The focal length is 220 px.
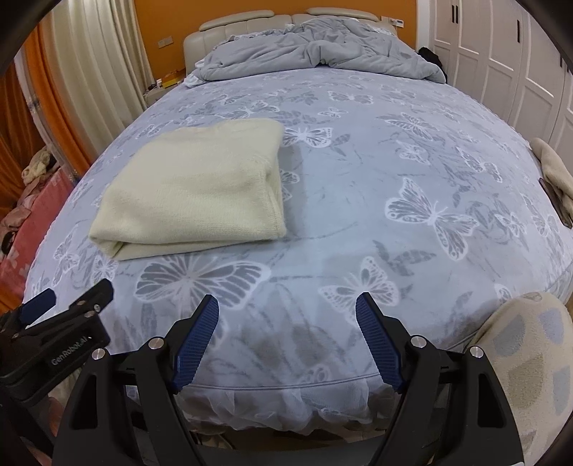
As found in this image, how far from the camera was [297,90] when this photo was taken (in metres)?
0.57

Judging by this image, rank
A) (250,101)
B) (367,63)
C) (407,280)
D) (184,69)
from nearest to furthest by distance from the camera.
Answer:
(407,280)
(250,101)
(367,63)
(184,69)

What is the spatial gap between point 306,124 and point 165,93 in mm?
1814

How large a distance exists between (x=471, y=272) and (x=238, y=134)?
0.34m

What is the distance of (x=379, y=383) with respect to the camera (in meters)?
0.15

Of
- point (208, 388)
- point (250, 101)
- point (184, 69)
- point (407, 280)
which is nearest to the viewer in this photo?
point (208, 388)

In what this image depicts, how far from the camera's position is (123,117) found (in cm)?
117.4

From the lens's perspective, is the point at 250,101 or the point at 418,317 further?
the point at 250,101

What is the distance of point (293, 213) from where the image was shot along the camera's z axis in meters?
0.26

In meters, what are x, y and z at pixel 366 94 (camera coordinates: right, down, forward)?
(0.234, -0.437, 0.527)

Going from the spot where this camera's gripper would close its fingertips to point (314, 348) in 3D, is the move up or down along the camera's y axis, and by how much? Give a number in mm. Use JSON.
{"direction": "down", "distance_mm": 52}

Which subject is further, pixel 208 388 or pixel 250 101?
pixel 250 101

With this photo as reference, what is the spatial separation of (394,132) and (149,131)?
665mm

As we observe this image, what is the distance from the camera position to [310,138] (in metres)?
0.36

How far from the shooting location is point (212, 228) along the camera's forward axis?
20.3 cm

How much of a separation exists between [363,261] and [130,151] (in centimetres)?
61.6

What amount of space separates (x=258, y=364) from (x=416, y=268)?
0.573ft

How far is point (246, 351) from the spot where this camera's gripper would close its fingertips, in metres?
0.08

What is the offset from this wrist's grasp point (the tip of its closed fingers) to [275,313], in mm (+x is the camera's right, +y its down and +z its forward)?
(-12, 26, 59)

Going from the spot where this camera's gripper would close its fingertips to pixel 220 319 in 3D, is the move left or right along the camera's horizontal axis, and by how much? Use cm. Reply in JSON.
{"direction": "left", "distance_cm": 6.3}

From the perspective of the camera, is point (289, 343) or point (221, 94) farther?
point (221, 94)

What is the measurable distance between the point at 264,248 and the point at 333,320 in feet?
0.33

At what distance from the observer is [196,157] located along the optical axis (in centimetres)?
23.4

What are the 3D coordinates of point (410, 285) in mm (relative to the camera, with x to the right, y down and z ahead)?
(117, 42, 187)

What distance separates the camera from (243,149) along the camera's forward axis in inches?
9.26

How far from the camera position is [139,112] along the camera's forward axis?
1355 millimetres

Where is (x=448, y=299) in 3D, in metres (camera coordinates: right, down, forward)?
(0.157, 0.056, 0.171)
